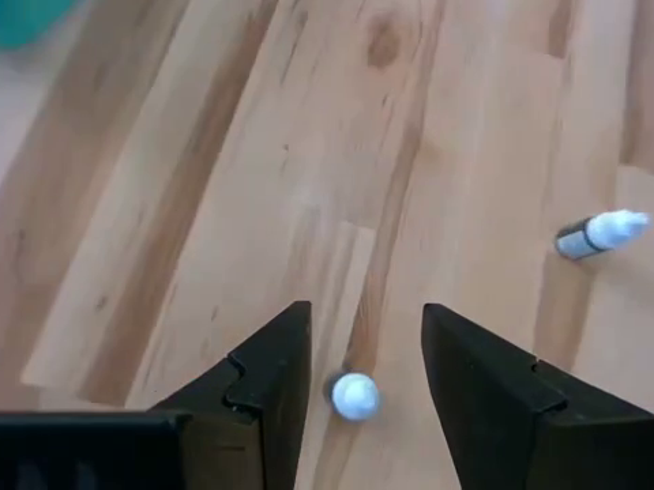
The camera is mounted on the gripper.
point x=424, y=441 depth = 211 millimeters
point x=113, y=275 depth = 205 millimeters
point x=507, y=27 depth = 280 millimeters
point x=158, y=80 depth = 231 millimeters
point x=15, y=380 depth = 188 millimeters
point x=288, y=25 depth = 253 millimeters
